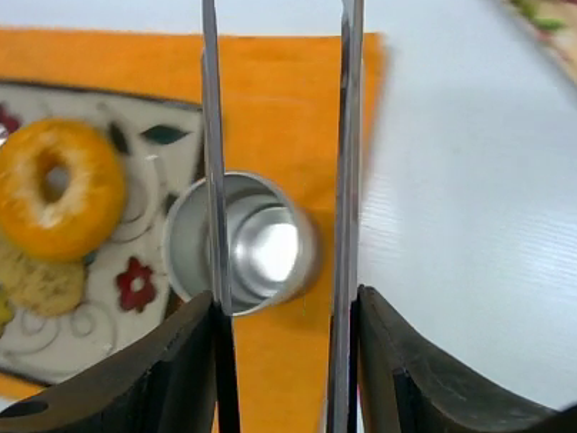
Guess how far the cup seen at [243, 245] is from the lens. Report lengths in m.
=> It's 0.365 m away.
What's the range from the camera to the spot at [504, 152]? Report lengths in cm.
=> Around 33.8 cm.
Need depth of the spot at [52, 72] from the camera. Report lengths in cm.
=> Approximately 43.8 cm.
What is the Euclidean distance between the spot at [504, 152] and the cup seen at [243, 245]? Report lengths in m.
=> Around 0.172 m, point to point.
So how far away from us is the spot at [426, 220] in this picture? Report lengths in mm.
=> Depth: 347 mm.
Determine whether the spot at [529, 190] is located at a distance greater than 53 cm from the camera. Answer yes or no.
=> No
